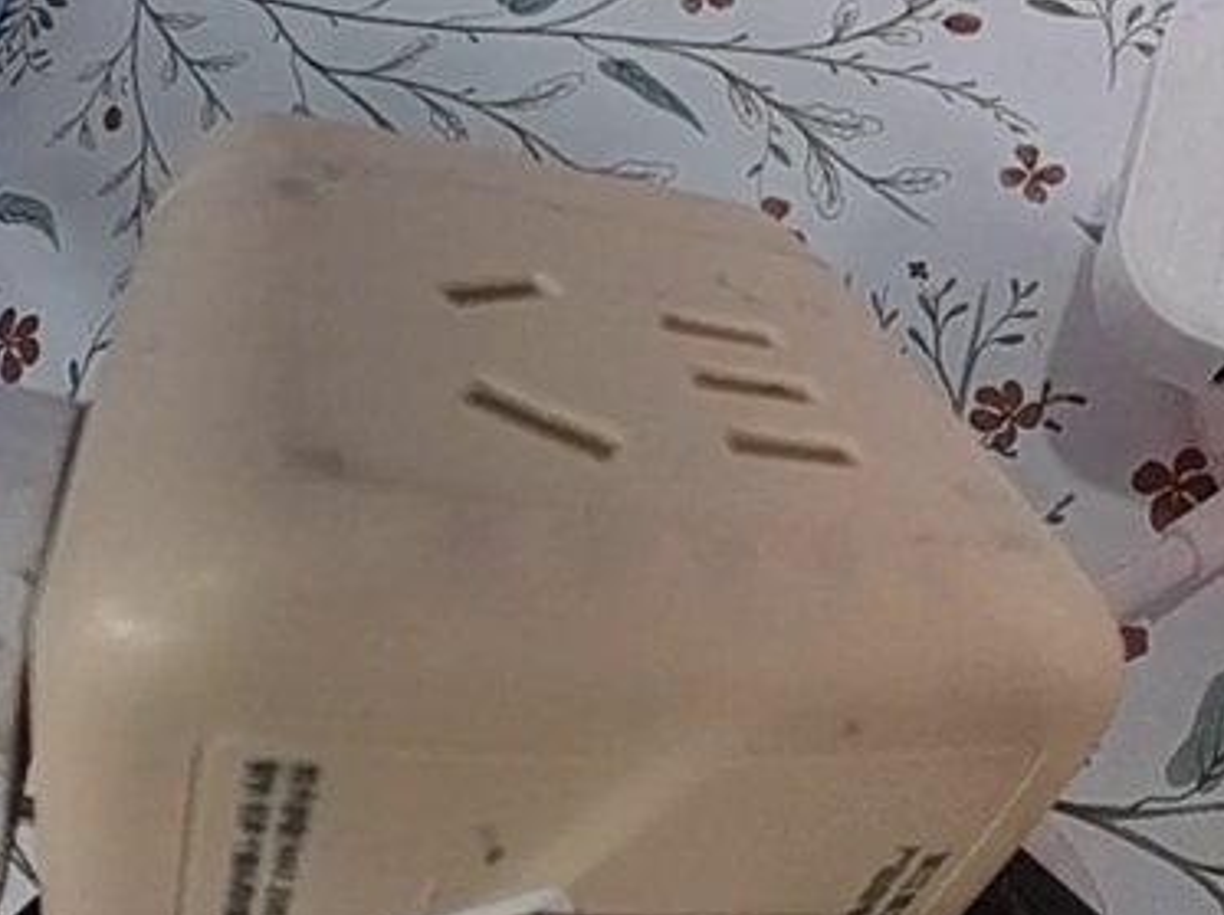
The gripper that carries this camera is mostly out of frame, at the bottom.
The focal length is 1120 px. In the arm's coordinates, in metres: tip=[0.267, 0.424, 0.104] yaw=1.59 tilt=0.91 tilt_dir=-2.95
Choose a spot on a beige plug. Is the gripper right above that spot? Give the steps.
Beige plug: pixel (533, 575)
Where the gripper would land: (539, 875)
Error right in the image ~ 0.012 m
Error up in the image ~ 0.017 m
Image right, in the arm's axes = (cos(yaw), sin(yaw)) = (cos(1.59), sin(1.59)) = (-0.019, 1.000)
Image up, in the arm's axes = (-sin(yaw), cos(yaw)) = (-1.000, -0.019)
Move = error right * image right + error up * image up = 0.012 * (-0.019, 1.000) + 0.017 * (-1.000, -0.019) = (-0.017, 0.012) m
Goal = tip + move = (0.267, 0.424) + (-0.017, 0.012) = (0.250, 0.436) m
Length of the move = sqrt((-0.017)**2 + 0.012**2) = 0.021 m
Lined up (within 0.02 m)? 0.021 >= 0.02, so no
